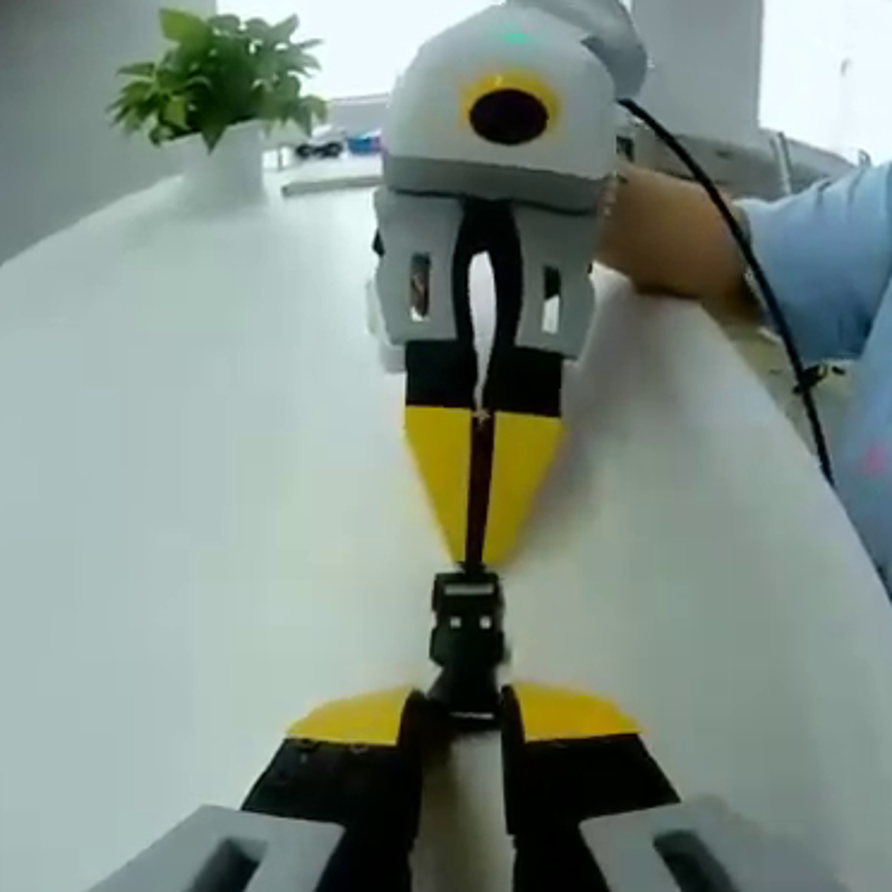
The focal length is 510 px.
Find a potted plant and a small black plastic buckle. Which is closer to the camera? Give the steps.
Potted plant: pixel (228, 77), depth: about 55.9 cm
Small black plastic buckle: pixel (468, 648), depth: about 12.9 cm
Depths: 12.9 < 55.9
Closer to the camera: small black plastic buckle
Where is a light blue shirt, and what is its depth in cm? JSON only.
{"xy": [859, 252], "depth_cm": 22.3}
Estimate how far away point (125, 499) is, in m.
0.19
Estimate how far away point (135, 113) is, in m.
0.58
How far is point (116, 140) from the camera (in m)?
1.66
